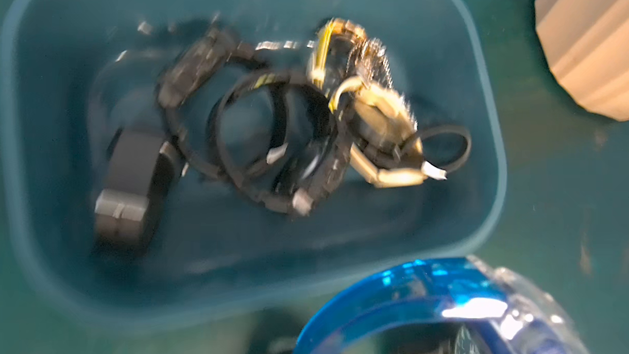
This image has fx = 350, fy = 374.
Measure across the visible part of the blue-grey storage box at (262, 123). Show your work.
Physical span ~ 23.7 cm
Edges: (2, 154), (492, 97)
Span in pixels = sqrt((492 - 2)**2 + (154 - 97)**2) = 493 px
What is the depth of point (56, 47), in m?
0.166
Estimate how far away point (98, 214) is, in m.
0.152
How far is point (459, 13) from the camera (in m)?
0.197
